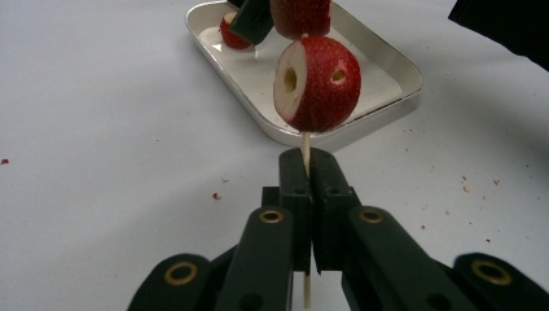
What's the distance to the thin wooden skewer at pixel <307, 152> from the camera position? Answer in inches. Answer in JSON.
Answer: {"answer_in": 4}
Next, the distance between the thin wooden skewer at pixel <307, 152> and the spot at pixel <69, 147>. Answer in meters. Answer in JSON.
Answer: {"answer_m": 0.13}
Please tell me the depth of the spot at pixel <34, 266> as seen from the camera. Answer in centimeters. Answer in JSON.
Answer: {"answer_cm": 11}
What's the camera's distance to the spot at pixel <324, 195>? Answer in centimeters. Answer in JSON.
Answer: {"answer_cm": 7}
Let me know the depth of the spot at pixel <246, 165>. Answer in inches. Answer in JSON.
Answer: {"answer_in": 6}
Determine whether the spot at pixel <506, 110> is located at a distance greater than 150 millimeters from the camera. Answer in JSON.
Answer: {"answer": true}
